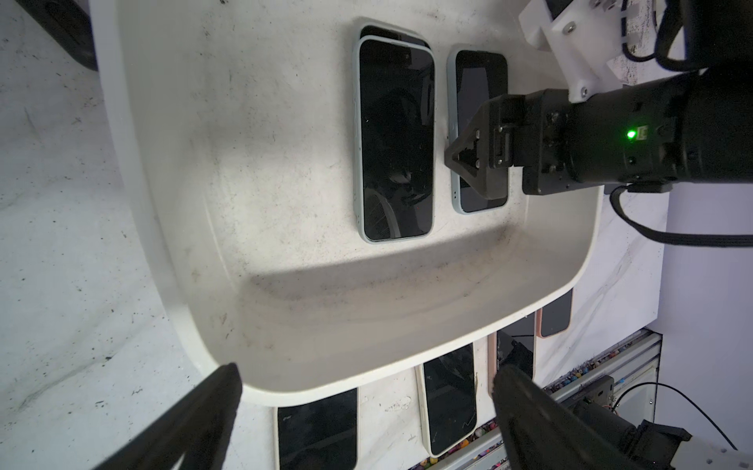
<question>The gripper needs to line up with the phone at (315, 428); what side-to-side move does that take? Roughly is fine.</question>
<answer>That's 5 cm left.</answer>
<question>How much up-down offset separates the phone at (315, 428) from the TCP's approach line in the tool frame? Roughly is fine.</question>
<answer>Around 17 cm down, I think.</answer>
<question>In gripper-forward terms, how far away is the phone at (315, 428) from the tips? Roughly is fine.</question>
<answer>7 cm in the pointing direction.</answer>
